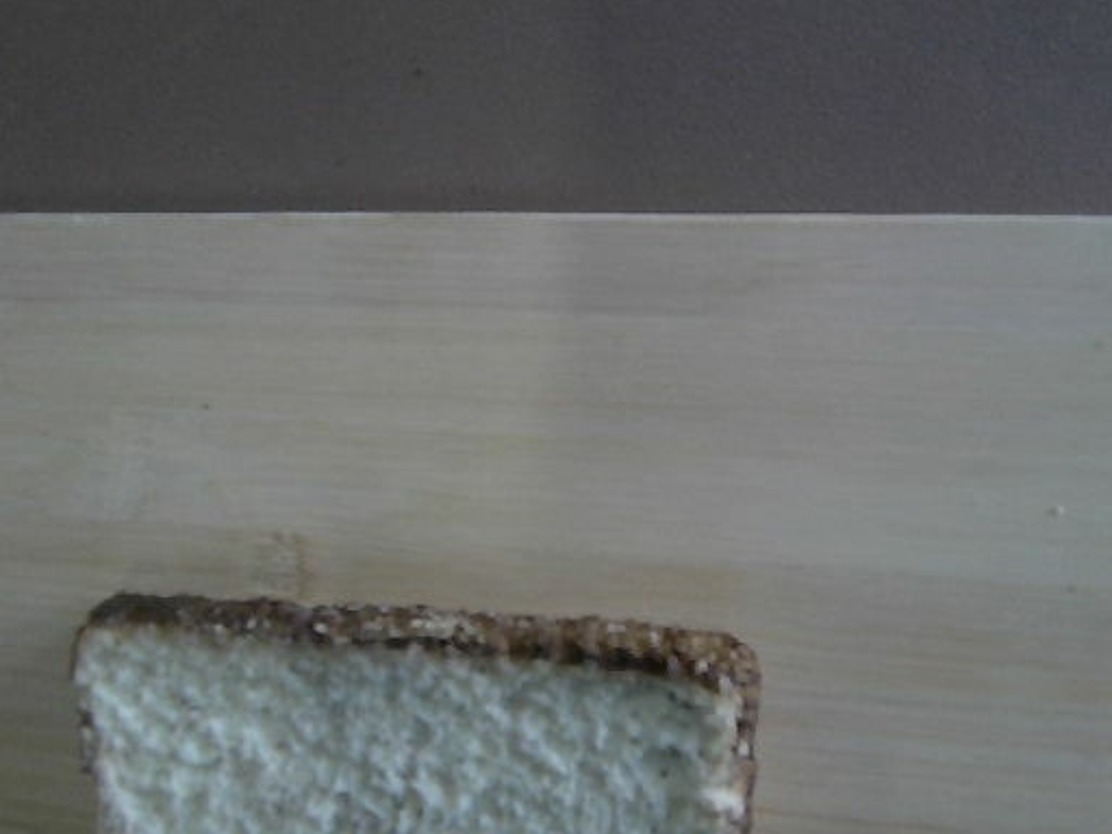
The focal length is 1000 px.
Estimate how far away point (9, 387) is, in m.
0.178
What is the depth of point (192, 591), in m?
0.174
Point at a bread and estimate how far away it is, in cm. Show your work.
Location: (374, 789)
Opposite edges: (98, 785), (752, 785)
Span in pixels = 752 − 98 = 654 px
True span ≈ 10.7 cm
Distance = focal length × true span ÷ span in pixels = 1000 × 10.7 ÷ 654 = 16.4 cm
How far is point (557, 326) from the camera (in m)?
0.164
